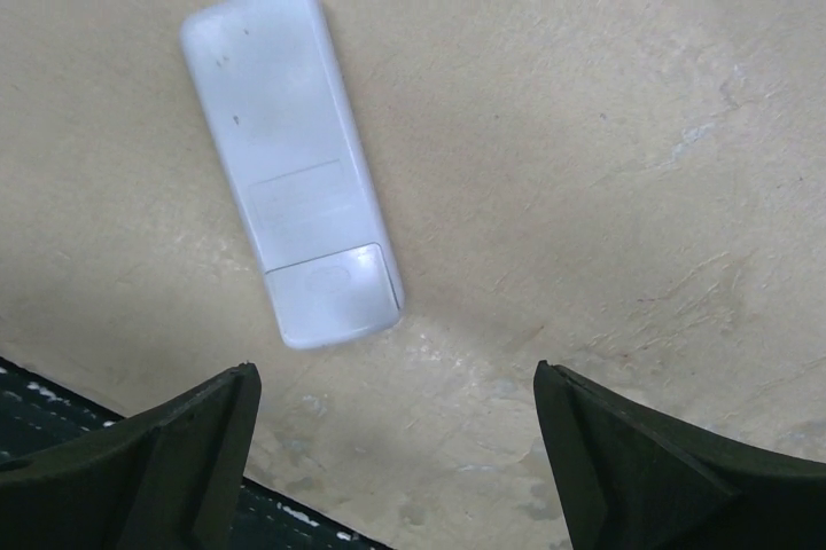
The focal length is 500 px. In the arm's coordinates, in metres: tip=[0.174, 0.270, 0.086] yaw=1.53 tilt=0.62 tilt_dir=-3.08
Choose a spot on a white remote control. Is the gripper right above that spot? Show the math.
White remote control: at (260, 60)
Spot straight below the gripper: (411, 308)
Error right in the image ≈ -0.054 m
Error up in the image ≈ 0.099 m
Image right, in the arm's axes = (cos(yaw), sin(yaw)) = (cos(1.53), sin(1.53)) = (0.041, 0.999)
Image up, in the arm's axes = (-sin(yaw), cos(yaw)) = (-0.999, 0.041)
Move = error right × image right + error up × image up = -0.054 × (0.041, 0.999) + 0.099 × (-0.999, 0.041) = (-0.101, -0.050) m
Goal = tip + move = (0.174, 0.270) + (-0.101, -0.050) = (0.073, 0.220) m
Distance to move = √((-0.101)² + (-0.050)²) = 0.113 m
Lined up (within 0.02 m)? 0.113 ≥ 0.02, so no
